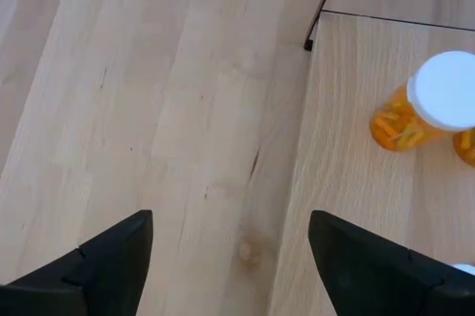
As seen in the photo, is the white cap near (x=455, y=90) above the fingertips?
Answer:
yes
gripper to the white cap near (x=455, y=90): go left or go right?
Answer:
right
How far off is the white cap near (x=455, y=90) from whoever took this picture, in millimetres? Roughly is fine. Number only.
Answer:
171
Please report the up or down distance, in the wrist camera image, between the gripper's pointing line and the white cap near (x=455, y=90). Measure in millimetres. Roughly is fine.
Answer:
up: 42
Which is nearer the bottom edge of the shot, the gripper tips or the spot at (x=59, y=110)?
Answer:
the gripper tips
